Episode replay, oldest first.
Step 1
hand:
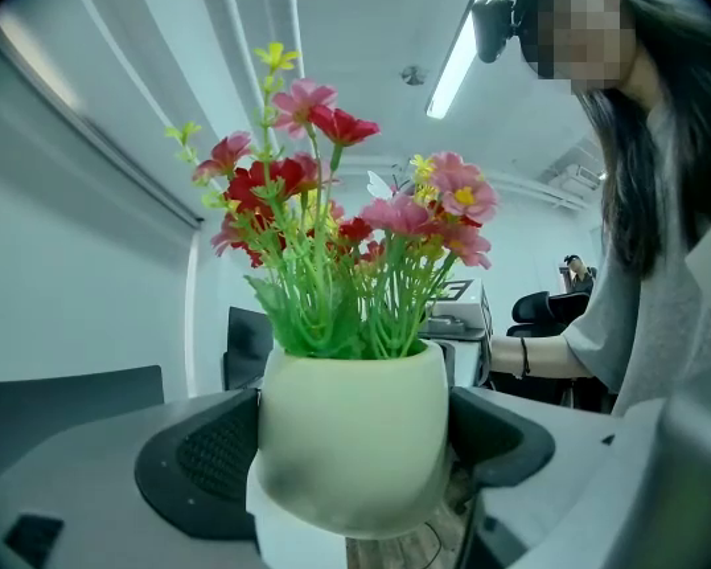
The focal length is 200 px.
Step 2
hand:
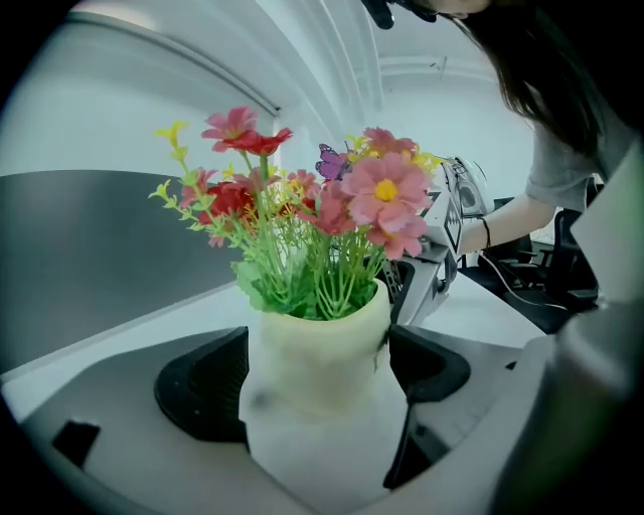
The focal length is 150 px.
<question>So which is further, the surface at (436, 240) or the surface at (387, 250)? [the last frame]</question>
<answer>surface at (436, 240)</answer>
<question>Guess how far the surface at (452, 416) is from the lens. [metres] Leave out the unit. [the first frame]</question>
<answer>0.07</answer>
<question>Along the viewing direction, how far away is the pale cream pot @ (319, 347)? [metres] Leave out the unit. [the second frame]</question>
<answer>0.08</answer>
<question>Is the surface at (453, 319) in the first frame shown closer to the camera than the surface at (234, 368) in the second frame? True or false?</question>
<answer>False.</answer>
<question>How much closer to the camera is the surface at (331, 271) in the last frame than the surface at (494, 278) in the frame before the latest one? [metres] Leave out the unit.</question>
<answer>1.89</answer>
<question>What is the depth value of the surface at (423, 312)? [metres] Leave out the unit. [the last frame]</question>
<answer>0.12</answer>
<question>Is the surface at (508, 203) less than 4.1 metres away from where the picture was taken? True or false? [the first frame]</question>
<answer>True.</answer>
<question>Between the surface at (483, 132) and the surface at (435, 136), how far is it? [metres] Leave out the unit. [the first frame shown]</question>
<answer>0.56</answer>
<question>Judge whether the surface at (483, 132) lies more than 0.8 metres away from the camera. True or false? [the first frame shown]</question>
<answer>True.</answer>
